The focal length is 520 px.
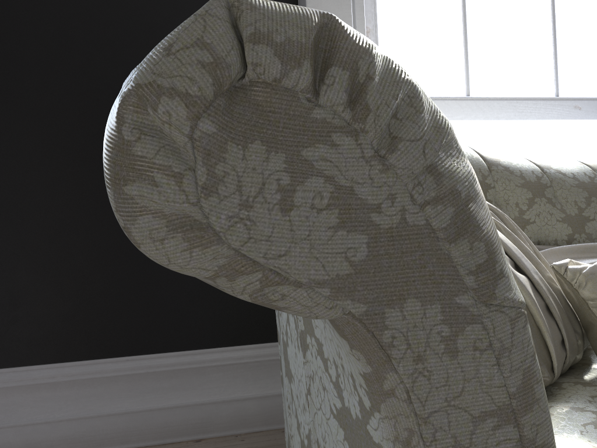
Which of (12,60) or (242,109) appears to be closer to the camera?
(242,109)

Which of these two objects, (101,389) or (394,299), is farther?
(101,389)

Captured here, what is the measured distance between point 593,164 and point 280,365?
1280mm

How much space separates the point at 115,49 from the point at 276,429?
61.2 inches

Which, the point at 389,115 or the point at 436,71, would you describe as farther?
the point at 436,71

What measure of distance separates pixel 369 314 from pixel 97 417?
1793mm

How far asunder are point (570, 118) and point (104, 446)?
230cm

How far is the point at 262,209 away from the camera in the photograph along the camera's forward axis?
357 millimetres

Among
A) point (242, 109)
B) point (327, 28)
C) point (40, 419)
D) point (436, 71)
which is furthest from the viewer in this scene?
point (436, 71)

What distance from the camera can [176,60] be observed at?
1.10 ft

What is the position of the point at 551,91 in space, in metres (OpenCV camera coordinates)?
(1.11, -0.63, 2.26)

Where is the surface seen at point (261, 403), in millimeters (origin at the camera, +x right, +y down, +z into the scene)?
(-142, 652, 1989)

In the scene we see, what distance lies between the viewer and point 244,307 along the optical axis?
2.01 m

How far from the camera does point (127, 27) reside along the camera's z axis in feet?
6.32

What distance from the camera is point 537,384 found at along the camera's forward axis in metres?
0.40

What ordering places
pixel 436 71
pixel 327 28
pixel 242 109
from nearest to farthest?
pixel 242 109 < pixel 327 28 < pixel 436 71

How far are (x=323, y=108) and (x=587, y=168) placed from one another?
157cm

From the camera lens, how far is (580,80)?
229 cm

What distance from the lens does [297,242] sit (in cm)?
36

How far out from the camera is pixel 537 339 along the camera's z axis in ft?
3.07

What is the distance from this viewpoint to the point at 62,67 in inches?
74.0

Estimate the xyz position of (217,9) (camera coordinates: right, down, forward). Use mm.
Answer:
(-54, -151, 347)

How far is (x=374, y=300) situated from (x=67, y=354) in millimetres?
1794
